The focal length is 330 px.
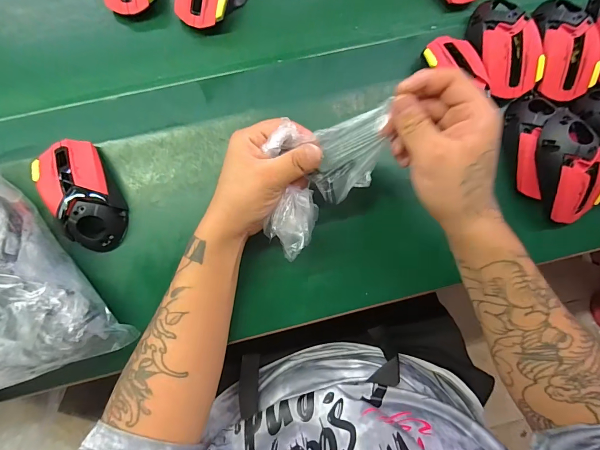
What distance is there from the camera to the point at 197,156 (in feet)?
1.245

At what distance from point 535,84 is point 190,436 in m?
0.512

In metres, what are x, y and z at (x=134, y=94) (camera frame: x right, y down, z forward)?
(-0.187, -0.147, 0.379)

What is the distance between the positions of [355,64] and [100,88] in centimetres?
29.8

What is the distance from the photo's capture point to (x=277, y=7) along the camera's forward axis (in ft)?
1.308

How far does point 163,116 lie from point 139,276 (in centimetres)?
18.2

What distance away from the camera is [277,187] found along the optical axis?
312mm

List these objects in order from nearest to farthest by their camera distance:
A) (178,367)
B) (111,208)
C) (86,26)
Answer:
1. (178,367)
2. (111,208)
3. (86,26)

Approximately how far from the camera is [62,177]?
0.334 meters

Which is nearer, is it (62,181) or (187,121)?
(62,181)

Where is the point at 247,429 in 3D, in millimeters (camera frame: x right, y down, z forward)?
(-55, 211, 346)

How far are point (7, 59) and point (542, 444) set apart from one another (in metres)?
0.676

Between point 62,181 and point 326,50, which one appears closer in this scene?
point 62,181

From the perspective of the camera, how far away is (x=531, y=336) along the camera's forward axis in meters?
0.290

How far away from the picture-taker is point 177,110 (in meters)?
0.381

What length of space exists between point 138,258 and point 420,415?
1.111 ft

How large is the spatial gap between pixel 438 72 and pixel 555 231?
26.0cm

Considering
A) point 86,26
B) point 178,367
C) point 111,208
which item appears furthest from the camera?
point 86,26

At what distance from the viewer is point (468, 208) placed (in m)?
0.268

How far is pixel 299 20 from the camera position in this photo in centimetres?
40.0

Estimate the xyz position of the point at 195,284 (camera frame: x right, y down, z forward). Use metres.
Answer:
(-0.098, 0.056, 0.315)

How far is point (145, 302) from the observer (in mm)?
357
